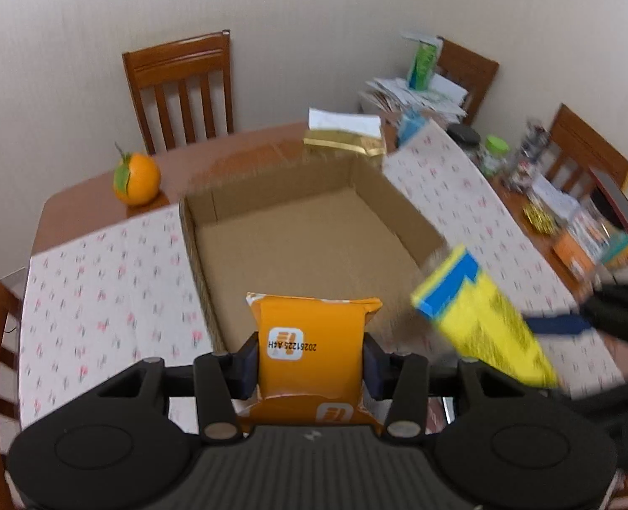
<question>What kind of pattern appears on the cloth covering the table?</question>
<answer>The cloth is white with a pattern of small, scattered pinkish and grey motifs.</answer>
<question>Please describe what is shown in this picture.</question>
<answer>A black gripper holds an orange packet in front of an open cardboard box on a cloth-covered wooden table, with a yellow and blue packet to the right and various other items and wooden chairs around it.</answer>
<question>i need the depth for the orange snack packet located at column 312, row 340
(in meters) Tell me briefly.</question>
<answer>Approximately 0.134 m.</answer>
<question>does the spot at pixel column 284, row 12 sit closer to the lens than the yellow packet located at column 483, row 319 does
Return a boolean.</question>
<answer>False</answer>
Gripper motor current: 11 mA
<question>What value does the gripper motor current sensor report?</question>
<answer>The gripper motor current is reported as 11 mA.</answer>
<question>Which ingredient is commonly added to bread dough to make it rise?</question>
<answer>Yeast</answer>
